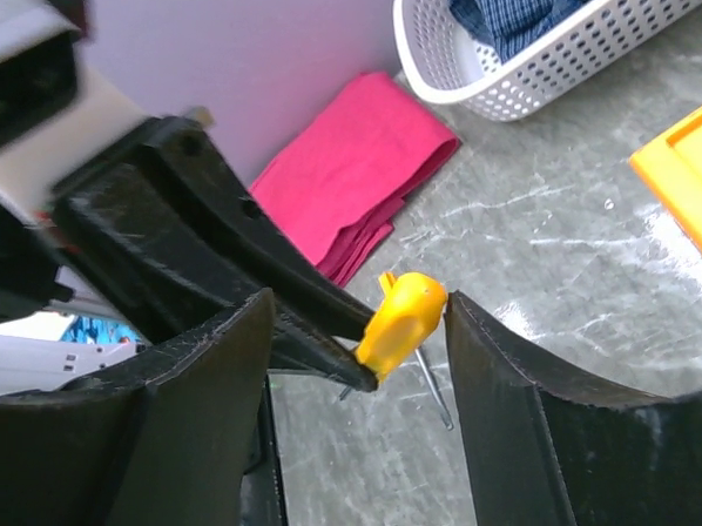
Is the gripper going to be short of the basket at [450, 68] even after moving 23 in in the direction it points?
no

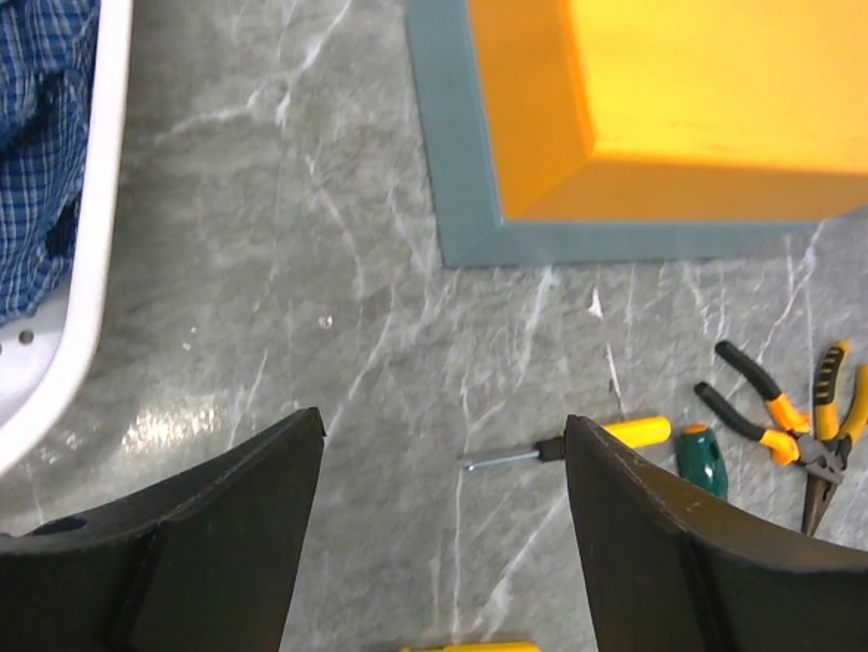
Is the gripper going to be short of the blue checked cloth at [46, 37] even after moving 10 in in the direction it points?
no

